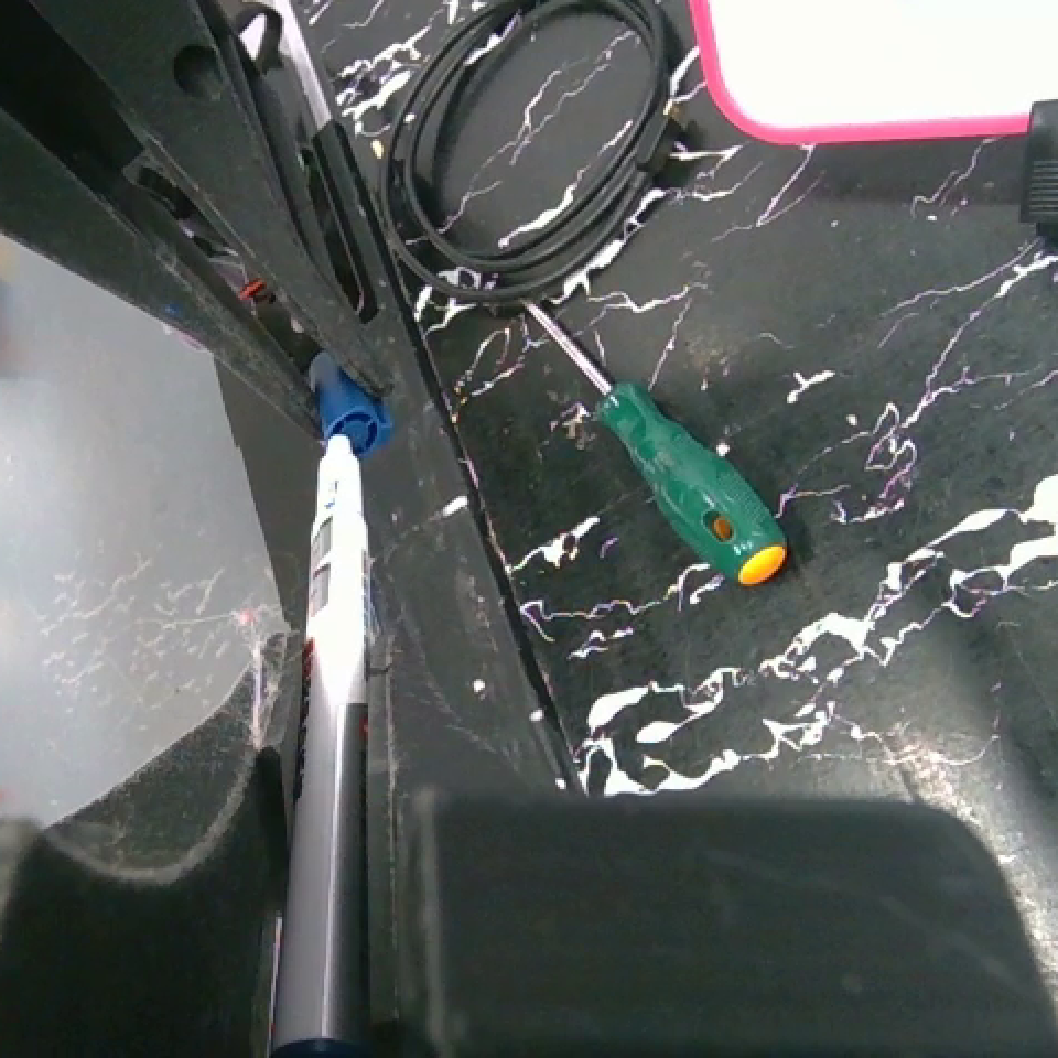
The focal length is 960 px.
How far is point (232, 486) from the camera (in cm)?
51.3
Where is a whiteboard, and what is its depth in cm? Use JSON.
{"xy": [834, 71], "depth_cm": 28.0}
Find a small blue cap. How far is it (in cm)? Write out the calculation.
Pixel: (353, 417)
Opposite edges: (308, 378), (378, 445)
Span in pixels = √((378 - 308)² + (445 - 378)²) = 97 px
Real span ≈ 2.1 cm
Distance = focal length × real span / span in pixels = 960 × 2.1 / 97 = 20.8 cm
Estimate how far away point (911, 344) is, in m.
0.292
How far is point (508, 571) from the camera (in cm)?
38.2
